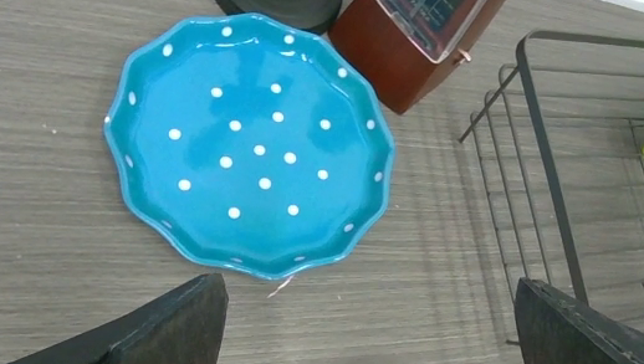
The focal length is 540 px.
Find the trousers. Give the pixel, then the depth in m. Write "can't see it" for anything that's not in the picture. can't see it
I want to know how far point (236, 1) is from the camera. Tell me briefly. Around 0.424 metres.
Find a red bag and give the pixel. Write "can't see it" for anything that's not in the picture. can't see it
